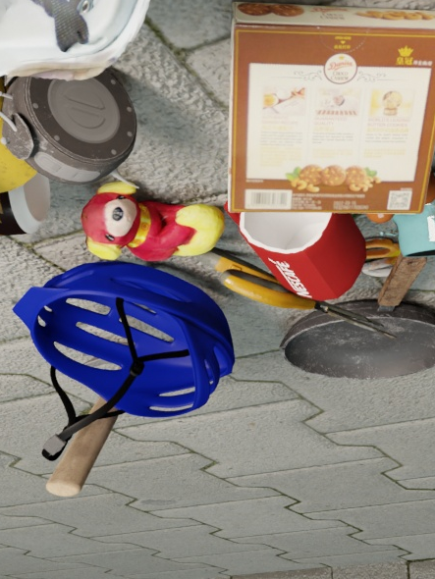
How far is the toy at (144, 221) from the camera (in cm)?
80.4
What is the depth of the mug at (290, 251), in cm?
79.4
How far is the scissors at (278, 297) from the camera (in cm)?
88.4
